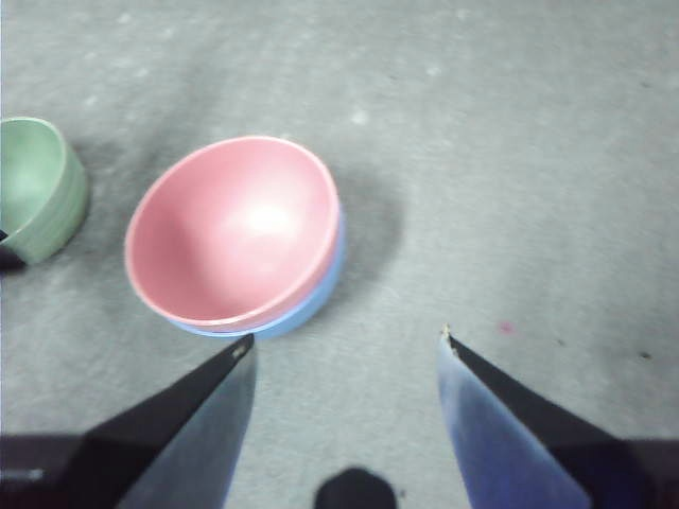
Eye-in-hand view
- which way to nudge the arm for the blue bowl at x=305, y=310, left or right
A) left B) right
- A
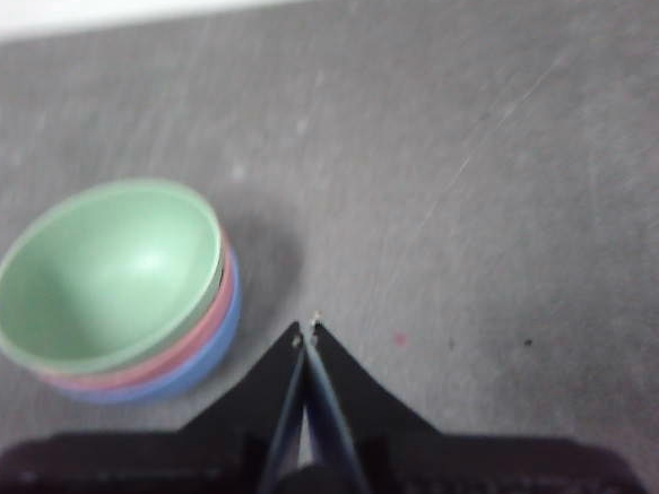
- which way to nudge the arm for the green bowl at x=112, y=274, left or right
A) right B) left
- B
